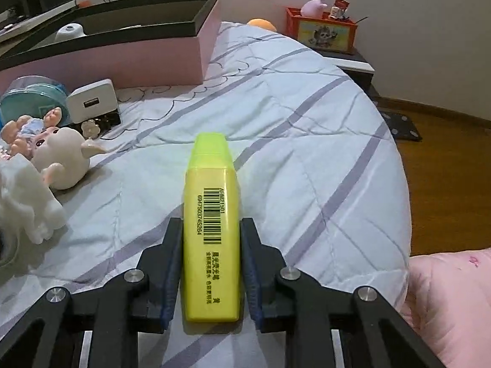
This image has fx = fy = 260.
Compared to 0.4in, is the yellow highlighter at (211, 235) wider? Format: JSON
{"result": true}
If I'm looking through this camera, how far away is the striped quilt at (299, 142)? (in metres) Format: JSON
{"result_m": 0.160}
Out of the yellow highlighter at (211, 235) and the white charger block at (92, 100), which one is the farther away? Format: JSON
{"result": "white charger block"}
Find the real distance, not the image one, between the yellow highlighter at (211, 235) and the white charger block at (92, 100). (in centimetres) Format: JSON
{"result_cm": 14.3}
